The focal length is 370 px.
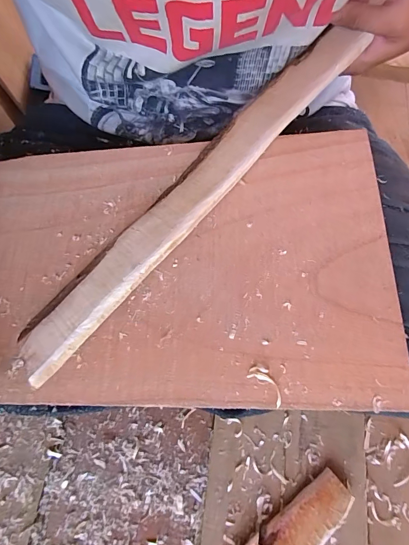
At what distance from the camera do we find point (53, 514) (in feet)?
1.414

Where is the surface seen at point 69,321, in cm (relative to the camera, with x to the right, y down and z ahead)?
(-8.7, 3.1, 24.8)

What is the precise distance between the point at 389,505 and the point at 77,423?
0.363m

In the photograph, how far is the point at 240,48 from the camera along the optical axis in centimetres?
28.0

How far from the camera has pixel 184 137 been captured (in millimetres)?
342

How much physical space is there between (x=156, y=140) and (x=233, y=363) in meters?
0.221

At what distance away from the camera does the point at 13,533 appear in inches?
16.75

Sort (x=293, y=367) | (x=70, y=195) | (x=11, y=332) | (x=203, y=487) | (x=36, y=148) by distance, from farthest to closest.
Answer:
(x=203, y=487), (x=36, y=148), (x=70, y=195), (x=11, y=332), (x=293, y=367)

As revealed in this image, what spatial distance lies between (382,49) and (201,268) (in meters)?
0.240

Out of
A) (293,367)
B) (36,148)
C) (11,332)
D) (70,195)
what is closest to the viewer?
(293,367)

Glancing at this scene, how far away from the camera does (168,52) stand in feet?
0.882

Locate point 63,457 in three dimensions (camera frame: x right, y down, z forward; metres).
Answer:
(-0.160, 0.210, 0.447)

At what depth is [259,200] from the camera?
0.277m

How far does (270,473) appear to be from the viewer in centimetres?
42.9

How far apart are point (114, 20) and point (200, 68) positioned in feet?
0.254

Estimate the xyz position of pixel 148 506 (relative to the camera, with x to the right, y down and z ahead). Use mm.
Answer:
(-60, 256, 428)

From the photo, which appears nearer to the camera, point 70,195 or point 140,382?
point 140,382

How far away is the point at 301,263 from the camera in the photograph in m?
0.256

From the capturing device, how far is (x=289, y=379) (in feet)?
0.767

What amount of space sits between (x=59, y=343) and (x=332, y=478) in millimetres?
335

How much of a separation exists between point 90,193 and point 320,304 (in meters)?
0.202

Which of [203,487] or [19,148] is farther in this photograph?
[203,487]

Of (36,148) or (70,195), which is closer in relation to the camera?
(70,195)
